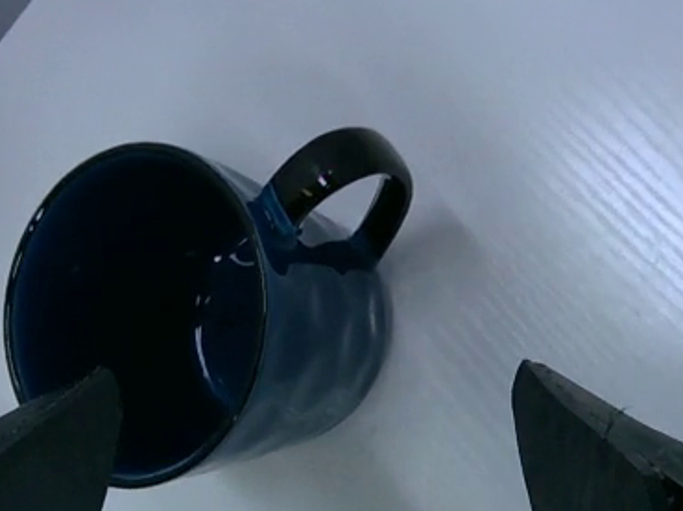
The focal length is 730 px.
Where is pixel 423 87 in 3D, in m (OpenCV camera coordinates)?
(0.029, -0.059, 0.258)

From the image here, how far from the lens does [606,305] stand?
219 mm

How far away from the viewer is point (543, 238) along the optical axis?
9.09 inches

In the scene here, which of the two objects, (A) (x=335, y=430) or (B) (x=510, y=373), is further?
(A) (x=335, y=430)

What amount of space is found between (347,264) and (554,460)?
0.108 meters

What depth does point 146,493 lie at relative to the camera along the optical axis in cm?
28.9

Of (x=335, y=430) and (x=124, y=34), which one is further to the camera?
(x=124, y=34)

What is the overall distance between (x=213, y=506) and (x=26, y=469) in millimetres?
180

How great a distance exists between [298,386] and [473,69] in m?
0.126

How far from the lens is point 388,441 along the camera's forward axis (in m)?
0.245

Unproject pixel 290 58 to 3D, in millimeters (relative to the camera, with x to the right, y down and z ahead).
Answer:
(-20, -76, 287)

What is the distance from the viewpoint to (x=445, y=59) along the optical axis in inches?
10.07

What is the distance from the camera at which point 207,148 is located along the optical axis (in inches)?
11.79

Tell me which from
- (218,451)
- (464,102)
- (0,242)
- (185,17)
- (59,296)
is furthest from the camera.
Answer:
(0,242)

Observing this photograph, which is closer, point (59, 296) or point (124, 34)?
point (59, 296)

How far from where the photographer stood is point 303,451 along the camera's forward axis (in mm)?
259

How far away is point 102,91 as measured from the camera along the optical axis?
0.332m

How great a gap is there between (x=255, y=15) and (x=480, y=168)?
118mm

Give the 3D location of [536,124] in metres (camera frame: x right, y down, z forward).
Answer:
(0.063, -0.042, 0.238)

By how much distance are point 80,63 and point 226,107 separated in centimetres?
9.2

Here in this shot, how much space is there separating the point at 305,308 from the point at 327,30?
5.29 inches

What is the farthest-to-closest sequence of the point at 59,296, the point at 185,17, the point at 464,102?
the point at 185,17 > the point at 464,102 > the point at 59,296

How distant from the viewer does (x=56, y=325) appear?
217 millimetres
